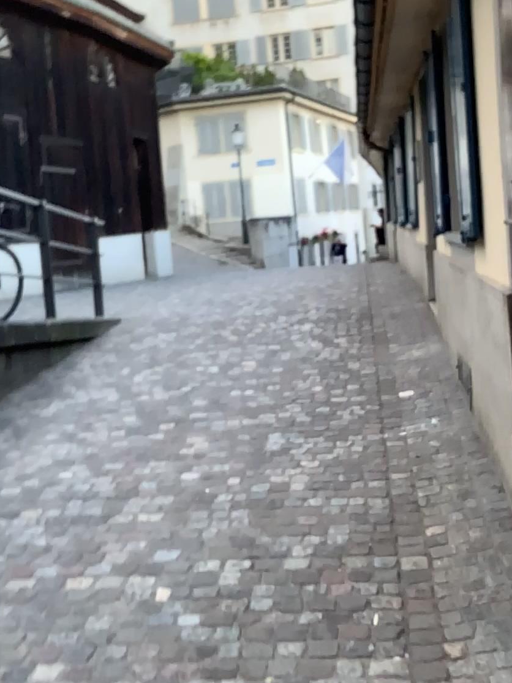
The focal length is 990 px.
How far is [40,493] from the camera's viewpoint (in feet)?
14.9

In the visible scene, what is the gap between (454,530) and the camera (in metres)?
3.75

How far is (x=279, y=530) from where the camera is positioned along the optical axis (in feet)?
12.8

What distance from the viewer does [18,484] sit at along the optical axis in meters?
4.70

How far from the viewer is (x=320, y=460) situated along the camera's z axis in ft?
15.6

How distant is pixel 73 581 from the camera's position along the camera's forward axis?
142 inches

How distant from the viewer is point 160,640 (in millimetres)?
3123

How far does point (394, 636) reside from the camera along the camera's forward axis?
9.92ft
